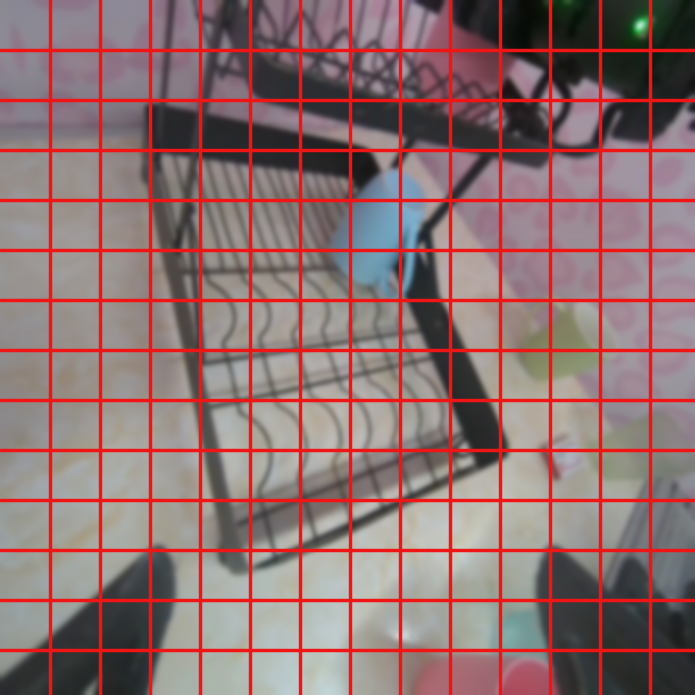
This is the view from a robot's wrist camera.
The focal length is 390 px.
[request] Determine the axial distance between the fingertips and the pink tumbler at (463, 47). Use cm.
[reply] 30.4 cm
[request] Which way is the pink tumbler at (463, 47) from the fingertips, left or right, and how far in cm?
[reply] Right by 8.6 cm
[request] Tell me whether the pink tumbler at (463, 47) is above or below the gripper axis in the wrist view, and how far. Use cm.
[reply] Up by 14.6 cm
